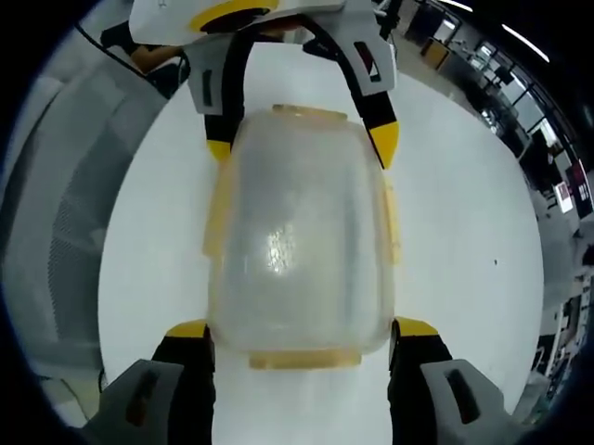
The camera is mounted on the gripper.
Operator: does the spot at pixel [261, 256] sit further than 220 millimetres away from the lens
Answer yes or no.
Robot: no
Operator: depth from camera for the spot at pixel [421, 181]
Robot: around 228 millimetres
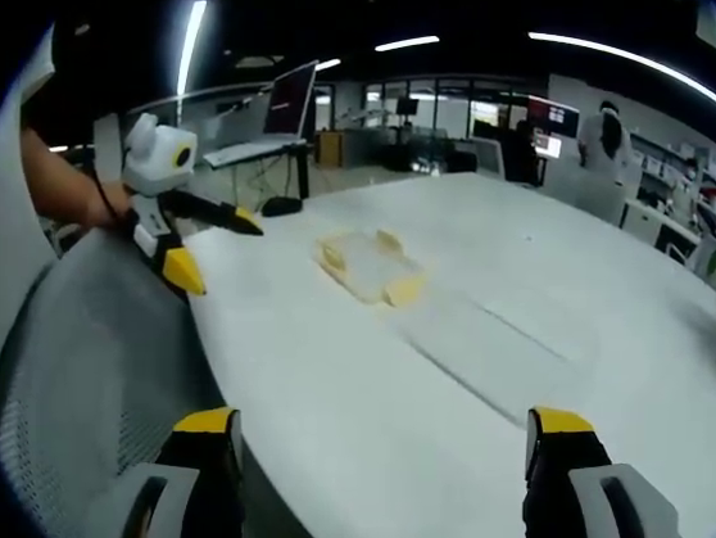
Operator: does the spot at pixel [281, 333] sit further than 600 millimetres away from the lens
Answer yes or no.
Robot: no
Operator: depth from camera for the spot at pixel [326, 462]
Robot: around 160 millimetres
